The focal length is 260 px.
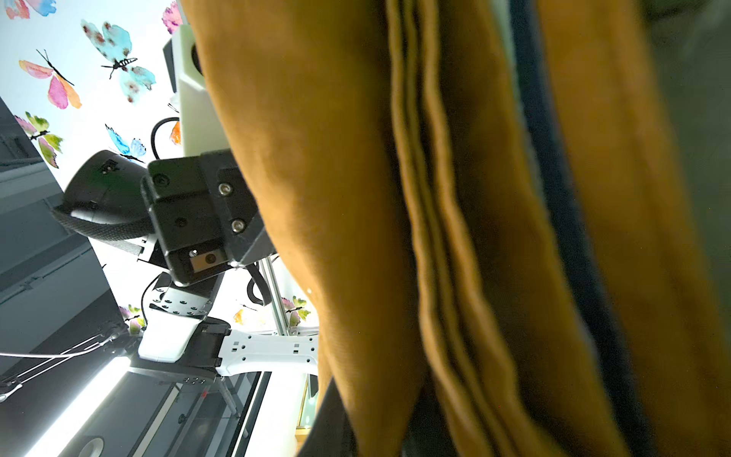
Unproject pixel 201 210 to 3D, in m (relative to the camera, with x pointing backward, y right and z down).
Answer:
(-0.150, -0.096, -0.009)

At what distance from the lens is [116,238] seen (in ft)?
0.616

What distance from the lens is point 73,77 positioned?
0.586 metres

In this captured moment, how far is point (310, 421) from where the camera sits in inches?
2.50

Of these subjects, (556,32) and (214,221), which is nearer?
(556,32)

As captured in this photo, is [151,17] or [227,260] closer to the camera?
[227,260]

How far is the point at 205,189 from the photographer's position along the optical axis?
0.150 m

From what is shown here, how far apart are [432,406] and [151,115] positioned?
2.696ft

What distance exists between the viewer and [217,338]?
1.416ft

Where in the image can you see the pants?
[355, 198]

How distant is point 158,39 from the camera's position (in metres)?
0.541

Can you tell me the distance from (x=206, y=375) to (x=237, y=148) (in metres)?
0.480

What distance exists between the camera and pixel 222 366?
41.8 centimetres

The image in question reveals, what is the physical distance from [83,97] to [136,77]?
15.6 centimetres

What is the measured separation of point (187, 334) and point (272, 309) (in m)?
0.504

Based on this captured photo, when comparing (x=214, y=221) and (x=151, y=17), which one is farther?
(x=151, y=17)

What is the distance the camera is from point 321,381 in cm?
8.0

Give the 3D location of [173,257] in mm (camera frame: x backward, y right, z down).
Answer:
(-145, -110, 16)
